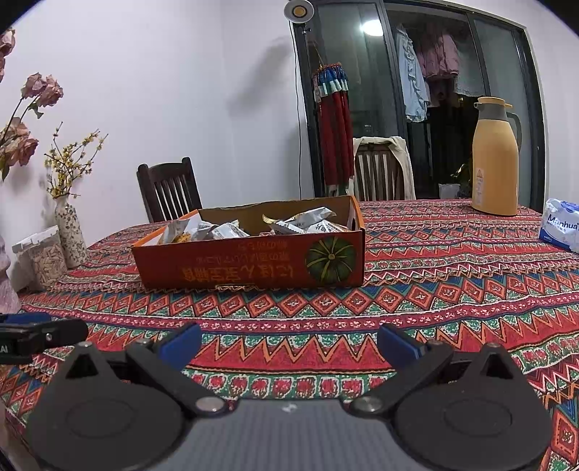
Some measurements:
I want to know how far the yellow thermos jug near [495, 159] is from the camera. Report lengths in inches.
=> 19.1
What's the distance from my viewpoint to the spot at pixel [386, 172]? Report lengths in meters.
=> 1.593
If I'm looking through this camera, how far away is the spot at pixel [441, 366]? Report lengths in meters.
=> 0.071
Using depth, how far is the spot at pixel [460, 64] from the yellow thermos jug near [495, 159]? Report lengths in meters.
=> 2.593
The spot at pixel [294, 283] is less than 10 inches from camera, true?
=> No.
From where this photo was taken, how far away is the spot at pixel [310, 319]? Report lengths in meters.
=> 0.268
